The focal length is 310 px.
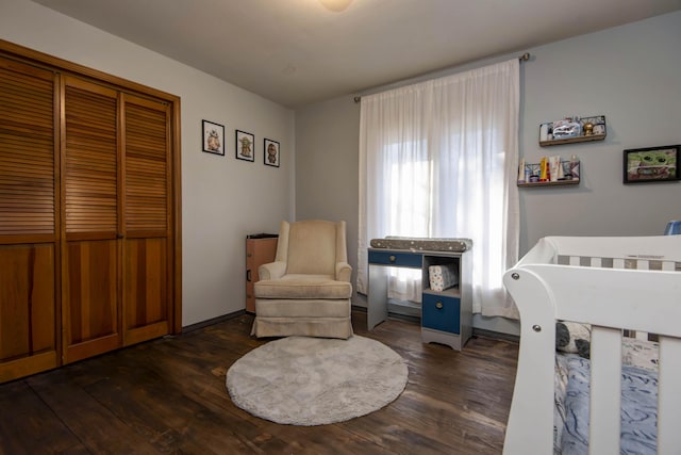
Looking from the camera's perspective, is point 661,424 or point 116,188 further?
point 116,188

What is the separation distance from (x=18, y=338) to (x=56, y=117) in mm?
1441

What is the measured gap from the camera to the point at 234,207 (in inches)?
127

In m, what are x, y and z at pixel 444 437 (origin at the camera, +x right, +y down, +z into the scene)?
(0.49, 0.98, 1.43)

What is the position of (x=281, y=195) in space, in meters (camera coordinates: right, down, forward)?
(-0.74, -0.40, 3.80)

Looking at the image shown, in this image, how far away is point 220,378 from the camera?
1957 millimetres

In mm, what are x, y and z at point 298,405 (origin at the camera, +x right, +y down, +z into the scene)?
(-229, 966, 1661)

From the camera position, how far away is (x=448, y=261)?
2.83 m

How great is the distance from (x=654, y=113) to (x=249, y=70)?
3187 mm

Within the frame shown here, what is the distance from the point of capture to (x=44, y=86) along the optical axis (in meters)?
2.01

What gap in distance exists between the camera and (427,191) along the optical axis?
2.91 m

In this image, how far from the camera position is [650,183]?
210cm

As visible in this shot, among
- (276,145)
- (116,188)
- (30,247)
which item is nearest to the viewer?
(30,247)

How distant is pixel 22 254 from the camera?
1925 millimetres

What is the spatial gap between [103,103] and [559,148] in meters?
3.49

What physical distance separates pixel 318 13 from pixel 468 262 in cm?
215

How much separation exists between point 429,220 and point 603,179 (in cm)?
130

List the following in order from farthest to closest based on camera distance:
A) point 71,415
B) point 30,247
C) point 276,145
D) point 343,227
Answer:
point 276,145, point 343,227, point 30,247, point 71,415

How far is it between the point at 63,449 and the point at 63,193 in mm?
1555

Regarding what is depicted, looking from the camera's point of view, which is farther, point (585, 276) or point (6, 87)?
point (6, 87)

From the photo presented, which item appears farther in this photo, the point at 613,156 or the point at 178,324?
the point at 178,324

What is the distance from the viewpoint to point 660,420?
1.62ft

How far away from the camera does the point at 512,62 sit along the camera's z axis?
249 centimetres
